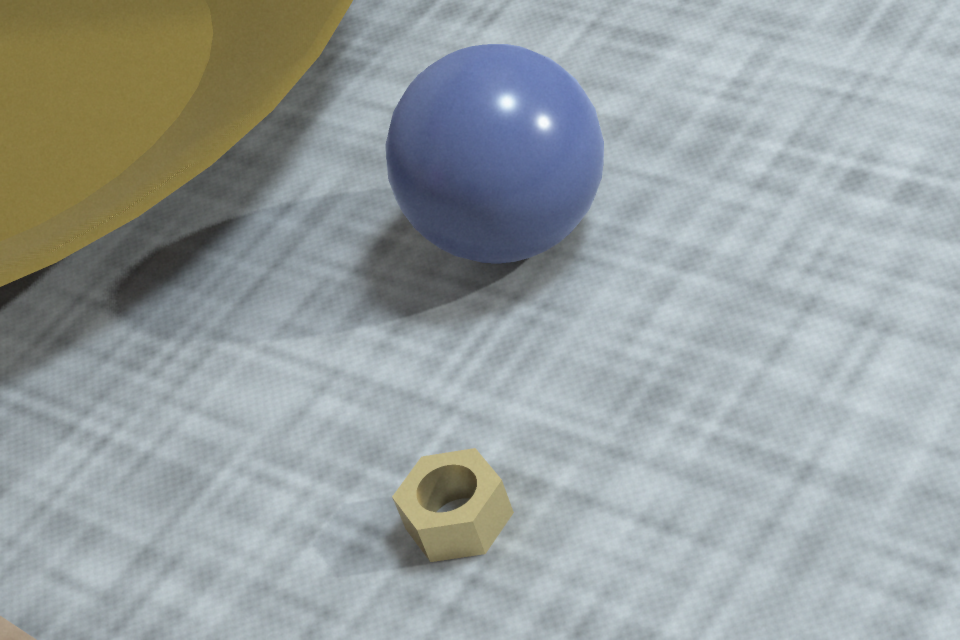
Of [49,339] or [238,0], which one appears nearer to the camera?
[49,339]

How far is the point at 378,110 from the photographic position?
43.6 centimetres

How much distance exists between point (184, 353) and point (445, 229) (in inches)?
2.33

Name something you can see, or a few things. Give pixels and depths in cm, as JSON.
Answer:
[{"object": "ball", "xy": [494, 153], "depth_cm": 36.3}]

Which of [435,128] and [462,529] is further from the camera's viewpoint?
[435,128]

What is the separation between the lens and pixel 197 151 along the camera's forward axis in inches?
16.13

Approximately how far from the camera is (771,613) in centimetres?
31.7

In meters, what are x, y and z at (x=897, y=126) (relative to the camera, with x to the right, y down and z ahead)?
(0.078, -0.036, 0.391)

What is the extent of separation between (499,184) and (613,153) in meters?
0.049

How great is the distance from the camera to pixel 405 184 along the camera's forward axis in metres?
0.372

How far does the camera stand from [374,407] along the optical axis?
0.372 m

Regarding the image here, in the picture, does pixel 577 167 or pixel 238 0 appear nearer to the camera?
pixel 577 167

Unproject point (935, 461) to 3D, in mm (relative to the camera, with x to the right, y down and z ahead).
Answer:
(72, 22, 331)

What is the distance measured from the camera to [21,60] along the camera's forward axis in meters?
0.478

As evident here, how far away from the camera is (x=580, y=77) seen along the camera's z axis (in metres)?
0.427

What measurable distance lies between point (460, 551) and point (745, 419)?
0.052m

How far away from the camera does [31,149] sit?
451mm

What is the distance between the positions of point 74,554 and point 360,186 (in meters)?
0.099
